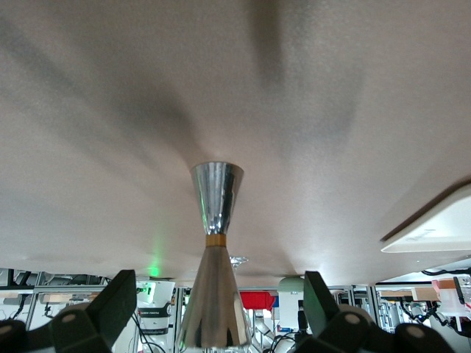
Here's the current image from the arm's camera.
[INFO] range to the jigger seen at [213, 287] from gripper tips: 8 mm
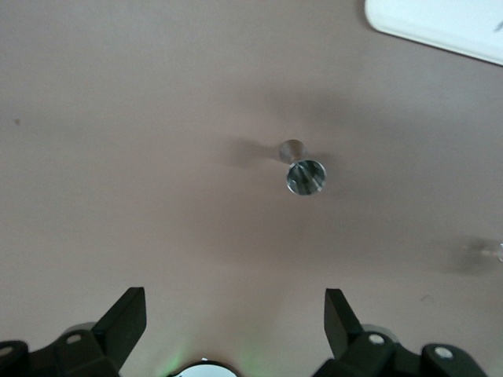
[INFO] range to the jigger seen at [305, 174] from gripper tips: 231 mm
